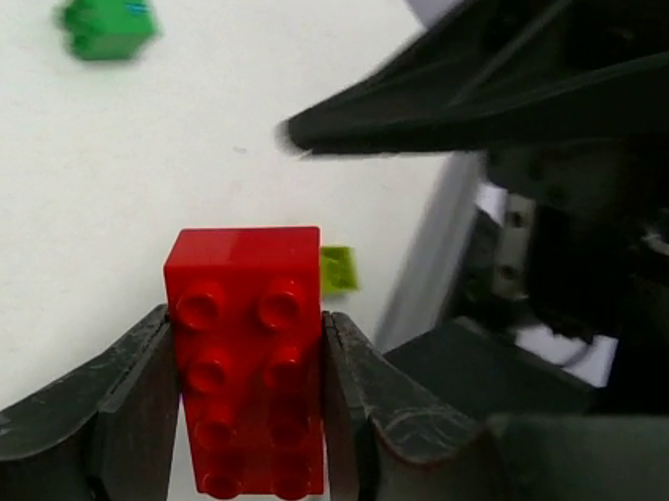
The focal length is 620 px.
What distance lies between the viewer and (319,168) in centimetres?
47.5

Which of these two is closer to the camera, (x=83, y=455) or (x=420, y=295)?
(x=83, y=455)

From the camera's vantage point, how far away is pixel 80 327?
303 mm

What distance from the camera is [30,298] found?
288 millimetres

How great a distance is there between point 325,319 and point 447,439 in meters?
0.06

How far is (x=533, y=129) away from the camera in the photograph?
0.13 m

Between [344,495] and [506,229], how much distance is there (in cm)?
13.5

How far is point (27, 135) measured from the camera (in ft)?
1.01

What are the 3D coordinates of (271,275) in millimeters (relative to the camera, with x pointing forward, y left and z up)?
(124, 13, -5)

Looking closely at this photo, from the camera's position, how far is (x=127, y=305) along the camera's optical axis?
326mm

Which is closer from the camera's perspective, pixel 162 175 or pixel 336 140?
pixel 336 140

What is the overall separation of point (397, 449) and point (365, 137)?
3.10 inches

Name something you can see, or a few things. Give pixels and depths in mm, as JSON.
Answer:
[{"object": "blurred green brick", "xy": [108, 19], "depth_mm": 326}]

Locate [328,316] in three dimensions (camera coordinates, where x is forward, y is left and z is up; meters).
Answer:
(0.137, 0.001, -0.014)

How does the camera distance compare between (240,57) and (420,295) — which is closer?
(240,57)

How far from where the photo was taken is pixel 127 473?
0.09 meters

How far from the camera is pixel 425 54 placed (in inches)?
6.21

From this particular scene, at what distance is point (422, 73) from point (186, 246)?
7.1 centimetres
